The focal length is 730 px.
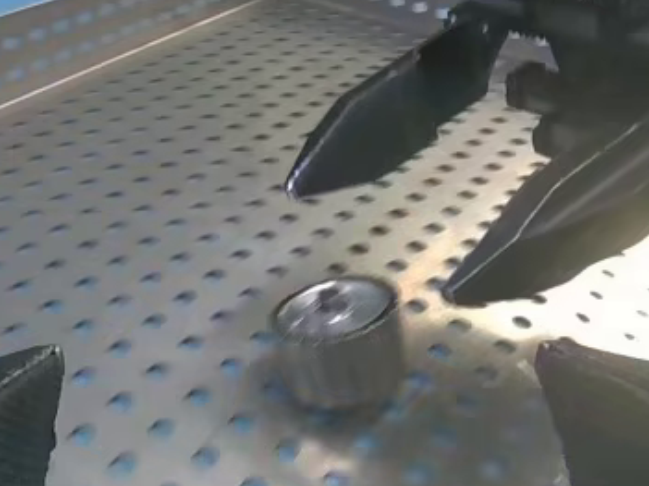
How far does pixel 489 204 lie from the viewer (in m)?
0.301

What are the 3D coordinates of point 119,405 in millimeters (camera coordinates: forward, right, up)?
(197, -57, -46)

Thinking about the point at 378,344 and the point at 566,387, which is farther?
the point at 378,344

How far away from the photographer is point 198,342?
0.724 feet

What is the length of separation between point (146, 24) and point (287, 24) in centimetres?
8.9

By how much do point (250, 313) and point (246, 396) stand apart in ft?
0.119

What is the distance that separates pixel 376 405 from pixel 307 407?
0.019 meters

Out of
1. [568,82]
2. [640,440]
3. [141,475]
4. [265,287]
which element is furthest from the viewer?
[265,287]

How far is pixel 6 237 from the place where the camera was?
0.253 m

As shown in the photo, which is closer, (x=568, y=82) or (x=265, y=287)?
(x=568, y=82)

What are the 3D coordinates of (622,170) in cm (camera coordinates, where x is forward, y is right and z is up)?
(16.8, 6.3, 1.5)

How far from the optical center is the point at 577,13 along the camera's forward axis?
19.9cm

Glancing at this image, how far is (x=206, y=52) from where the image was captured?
15.65 inches

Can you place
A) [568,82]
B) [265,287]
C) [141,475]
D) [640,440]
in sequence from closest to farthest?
[640,440], [141,475], [568,82], [265,287]

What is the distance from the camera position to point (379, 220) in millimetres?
284

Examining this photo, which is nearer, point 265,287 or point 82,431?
point 82,431

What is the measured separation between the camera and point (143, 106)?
34.2 centimetres

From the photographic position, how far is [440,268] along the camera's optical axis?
10.39 inches

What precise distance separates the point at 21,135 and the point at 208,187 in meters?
0.092

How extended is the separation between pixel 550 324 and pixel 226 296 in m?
0.105

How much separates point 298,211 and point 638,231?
13.6 centimetres

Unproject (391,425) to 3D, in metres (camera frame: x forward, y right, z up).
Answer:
(0.201, 0.018, -0.051)

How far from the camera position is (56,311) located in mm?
226
